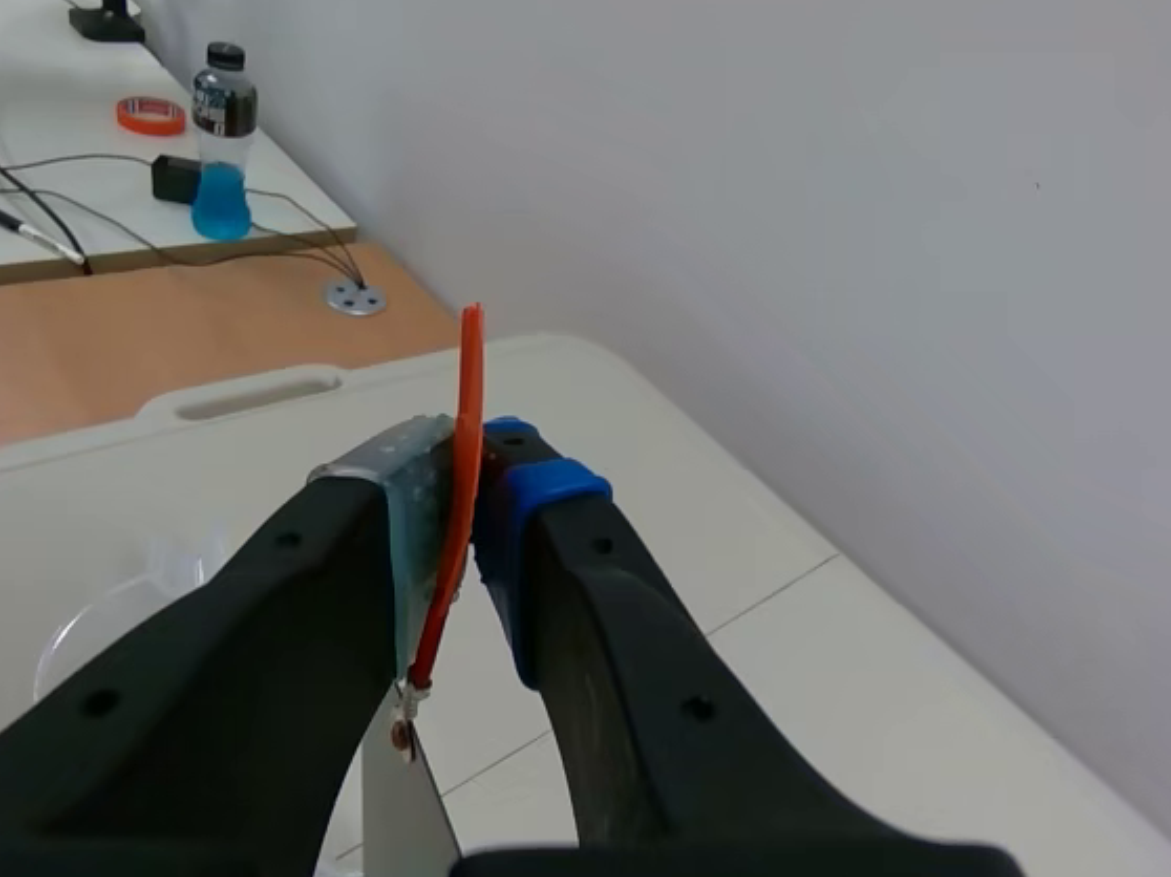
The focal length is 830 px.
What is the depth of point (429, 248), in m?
1.03
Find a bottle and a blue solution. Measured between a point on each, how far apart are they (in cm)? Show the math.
Bottle: at (223, 91), depth: about 88.8 cm
Blue solution: at (223, 217), depth: about 99.1 cm
Offset in the image plane: about 11.8 cm
Depth offset = 99.1 - 88.8 = 10.3 cm
Straight-line distance = sqrt(offset in the image plane^2 + depth offset^2) = sqrt(11.8^2 + 10.3^2) = 15.7 cm
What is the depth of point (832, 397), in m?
0.67
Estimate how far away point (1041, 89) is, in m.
0.51
